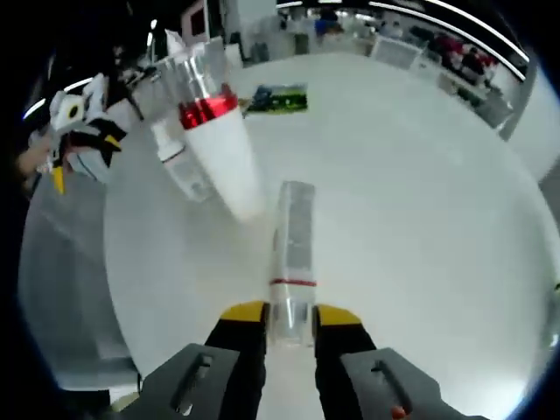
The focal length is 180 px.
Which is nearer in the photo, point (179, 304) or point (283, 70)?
point (179, 304)

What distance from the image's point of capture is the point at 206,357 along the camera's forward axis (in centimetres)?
4.9

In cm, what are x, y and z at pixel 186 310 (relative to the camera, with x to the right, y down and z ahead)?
(-10.5, 9.1, 14.9)

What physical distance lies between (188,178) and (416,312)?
264 millimetres

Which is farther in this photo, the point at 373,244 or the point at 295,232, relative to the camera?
the point at 373,244

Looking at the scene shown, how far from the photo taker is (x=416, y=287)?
0.145 m

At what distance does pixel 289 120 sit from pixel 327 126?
2.61 inches

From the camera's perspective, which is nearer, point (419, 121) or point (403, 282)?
point (403, 282)

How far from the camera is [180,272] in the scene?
0.551 feet

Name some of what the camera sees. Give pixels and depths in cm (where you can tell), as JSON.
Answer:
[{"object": "smaller white bottle", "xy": [178, 162], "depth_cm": 14.5}, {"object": "white table", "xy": [420, 220], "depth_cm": 18.0}, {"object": "slim clear bottle", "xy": [294, 254]}]

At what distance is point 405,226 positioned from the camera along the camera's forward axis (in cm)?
17.8

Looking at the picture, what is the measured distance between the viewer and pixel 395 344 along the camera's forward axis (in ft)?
0.398

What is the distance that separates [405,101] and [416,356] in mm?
510

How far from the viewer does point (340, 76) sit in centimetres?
40.9

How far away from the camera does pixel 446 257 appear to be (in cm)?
15.4

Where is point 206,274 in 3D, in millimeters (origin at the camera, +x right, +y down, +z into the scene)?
(-85, 55, 167)

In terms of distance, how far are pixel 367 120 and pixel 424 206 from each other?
18.8 cm

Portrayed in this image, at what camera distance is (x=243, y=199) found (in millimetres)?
162
